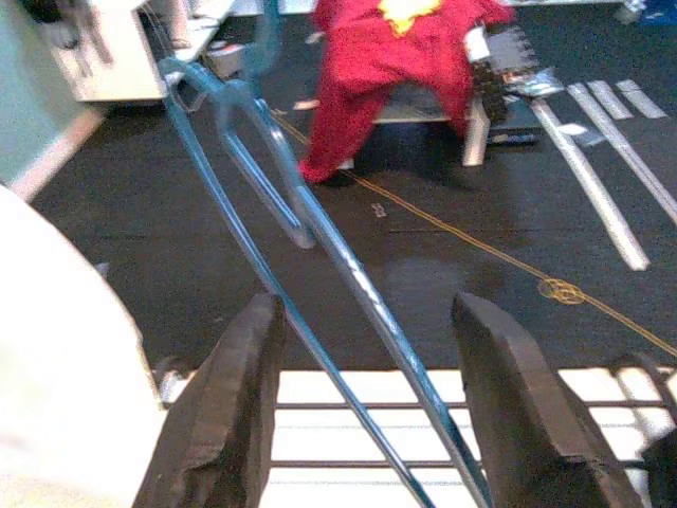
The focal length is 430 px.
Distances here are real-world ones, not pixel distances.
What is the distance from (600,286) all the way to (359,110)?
753 mm

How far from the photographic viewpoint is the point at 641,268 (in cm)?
109.5

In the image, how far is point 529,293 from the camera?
1.059m

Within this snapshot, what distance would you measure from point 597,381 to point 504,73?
29.62 inches

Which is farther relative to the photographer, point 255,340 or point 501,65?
point 501,65

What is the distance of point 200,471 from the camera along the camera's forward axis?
0.198 feet

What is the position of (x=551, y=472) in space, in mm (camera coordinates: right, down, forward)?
(31, 32, 64)

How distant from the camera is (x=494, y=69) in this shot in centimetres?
101.2

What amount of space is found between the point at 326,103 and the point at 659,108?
1306 millimetres

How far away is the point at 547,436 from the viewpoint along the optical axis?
64 millimetres

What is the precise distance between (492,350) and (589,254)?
48.15 inches

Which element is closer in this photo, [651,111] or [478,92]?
[478,92]

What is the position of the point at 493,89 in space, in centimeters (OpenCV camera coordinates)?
(35.9, -38.9, 102.0)

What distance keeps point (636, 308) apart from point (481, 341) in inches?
45.12

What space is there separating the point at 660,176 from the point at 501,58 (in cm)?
68.3

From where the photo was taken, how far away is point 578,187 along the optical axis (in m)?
1.319

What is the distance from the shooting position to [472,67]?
3.348 ft

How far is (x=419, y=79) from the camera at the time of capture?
1.084 metres

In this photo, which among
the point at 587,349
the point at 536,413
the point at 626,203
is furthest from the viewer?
the point at 626,203

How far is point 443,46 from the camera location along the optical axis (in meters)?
1.080

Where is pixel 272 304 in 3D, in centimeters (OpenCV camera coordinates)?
(-1.5, 1.1, 9.5)

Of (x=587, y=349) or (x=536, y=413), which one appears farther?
(x=587, y=349)

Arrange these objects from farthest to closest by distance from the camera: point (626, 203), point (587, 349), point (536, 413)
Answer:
1. point (626, 203)
2. point (587, 349)
3. point (536, 413)
